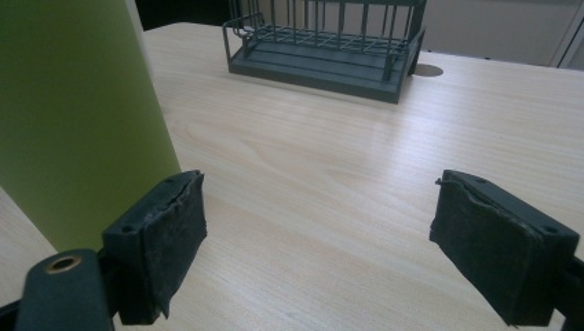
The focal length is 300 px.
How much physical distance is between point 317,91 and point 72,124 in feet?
0.92

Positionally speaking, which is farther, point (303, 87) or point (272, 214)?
point (303, 87)

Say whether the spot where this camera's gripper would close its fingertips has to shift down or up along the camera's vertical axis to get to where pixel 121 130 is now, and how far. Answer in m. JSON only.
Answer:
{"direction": "up", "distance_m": 0.021}

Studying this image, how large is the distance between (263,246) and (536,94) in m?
0.36

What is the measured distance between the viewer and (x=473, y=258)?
7.9 cm

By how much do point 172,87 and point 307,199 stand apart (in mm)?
259

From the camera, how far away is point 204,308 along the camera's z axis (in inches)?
5.86

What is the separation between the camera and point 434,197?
0.679 ft

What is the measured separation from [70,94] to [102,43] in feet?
0.07

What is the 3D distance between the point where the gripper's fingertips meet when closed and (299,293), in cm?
7.2

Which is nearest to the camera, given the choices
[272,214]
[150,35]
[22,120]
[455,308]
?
[22,120]

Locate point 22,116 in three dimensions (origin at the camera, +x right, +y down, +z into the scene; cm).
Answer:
(-8.9, -1.6, 9.8)

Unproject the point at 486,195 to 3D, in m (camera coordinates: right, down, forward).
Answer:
(0.050, 0.008, 0.076)

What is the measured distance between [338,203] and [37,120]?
0.16 metres

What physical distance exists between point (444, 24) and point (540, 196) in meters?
1.44

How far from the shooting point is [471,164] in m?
0.24

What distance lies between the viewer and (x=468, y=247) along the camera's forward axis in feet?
0.26

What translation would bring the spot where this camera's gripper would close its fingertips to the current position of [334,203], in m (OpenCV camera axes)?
(0.020, 0.019, 0.092)

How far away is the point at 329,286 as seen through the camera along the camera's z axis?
15.7 centimetres

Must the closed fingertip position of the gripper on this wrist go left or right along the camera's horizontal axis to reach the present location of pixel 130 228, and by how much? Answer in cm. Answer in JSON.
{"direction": "left", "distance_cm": 4.3}

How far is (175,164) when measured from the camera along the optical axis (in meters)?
0.16

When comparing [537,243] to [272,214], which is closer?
[537,243]

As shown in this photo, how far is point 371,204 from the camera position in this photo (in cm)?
20.3

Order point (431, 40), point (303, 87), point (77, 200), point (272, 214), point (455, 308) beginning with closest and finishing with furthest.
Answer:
point (77, 200), point (455, 308), point (272, 214), point (303, 87), point (431, 40)

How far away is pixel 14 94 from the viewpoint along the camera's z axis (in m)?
0.09

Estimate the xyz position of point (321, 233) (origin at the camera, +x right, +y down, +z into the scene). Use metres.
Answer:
(0.018, 0.042, 0.184)

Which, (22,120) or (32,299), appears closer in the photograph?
(32,299)
